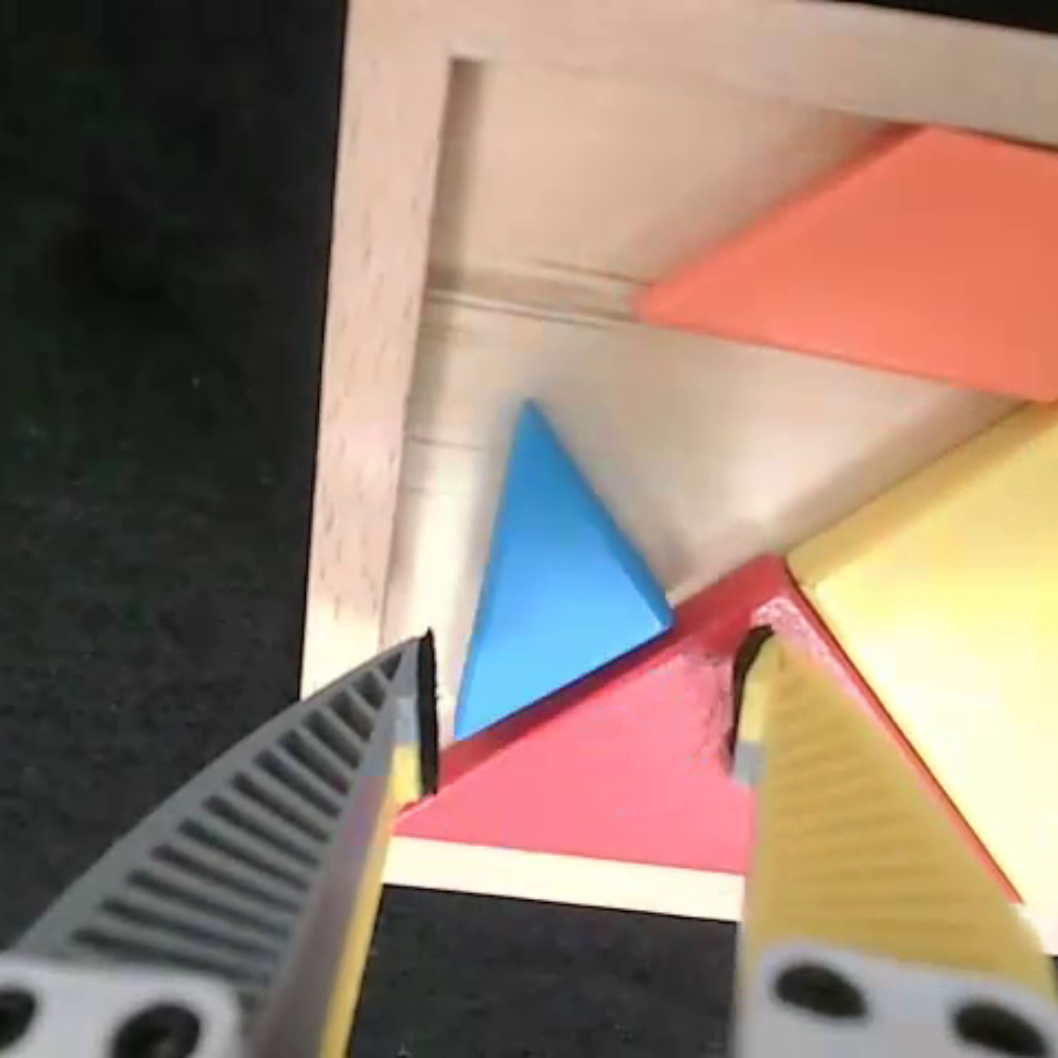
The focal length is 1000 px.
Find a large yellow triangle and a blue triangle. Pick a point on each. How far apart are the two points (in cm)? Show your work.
Large yellow triangle: pixel (1017, 638), depth ≈ 12.5 cm
Blue triangle: pixel (554, 574), depth ≈ 12.4 cm
Offset in the image plane ≈ 5.8 cm
Depth offset = 12.5 - 12.4 = 0.1 cm
Distance = √(offset in the image plane² + depth offset²) = √(5.8² + 0.1²) = 5.8 cm
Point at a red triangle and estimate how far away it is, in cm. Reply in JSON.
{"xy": [618, 772], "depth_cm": 13.6}
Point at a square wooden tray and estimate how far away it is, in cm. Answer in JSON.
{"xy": [380, 331], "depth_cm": 11.5}
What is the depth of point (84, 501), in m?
0.130
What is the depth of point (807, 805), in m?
0.096
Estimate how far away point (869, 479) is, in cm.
12.3
